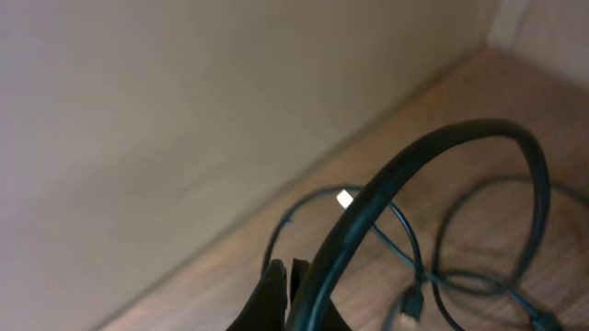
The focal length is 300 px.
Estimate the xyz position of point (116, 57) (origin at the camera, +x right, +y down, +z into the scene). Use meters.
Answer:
(-0.106, -0.065, 0.179)

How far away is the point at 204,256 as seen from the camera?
1.231ft

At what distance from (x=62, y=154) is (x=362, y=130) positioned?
315 millimetres

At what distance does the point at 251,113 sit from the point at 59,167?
0.149 meters

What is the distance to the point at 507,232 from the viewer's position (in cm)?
29.1

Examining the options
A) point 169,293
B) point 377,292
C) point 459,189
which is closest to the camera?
point 377,292

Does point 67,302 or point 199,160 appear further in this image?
point 67,302

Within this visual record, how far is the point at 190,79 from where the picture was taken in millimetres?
214

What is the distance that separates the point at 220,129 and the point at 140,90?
0.076 m

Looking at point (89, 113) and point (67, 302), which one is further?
point (67, 302)

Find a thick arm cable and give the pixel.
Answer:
[442, 146]

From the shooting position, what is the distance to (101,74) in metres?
0.181

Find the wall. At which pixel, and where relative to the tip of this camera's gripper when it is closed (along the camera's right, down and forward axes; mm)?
(184, 109), offset (-82, -77, 135)

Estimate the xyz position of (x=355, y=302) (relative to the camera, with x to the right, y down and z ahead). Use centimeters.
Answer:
(6.5, 13.9, 30.2)

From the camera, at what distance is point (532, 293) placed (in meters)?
0.263

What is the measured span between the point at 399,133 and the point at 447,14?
13.9 centimetres

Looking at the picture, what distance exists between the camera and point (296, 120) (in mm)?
309

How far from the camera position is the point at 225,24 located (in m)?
0.200

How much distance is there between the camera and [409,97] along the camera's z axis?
395 mm
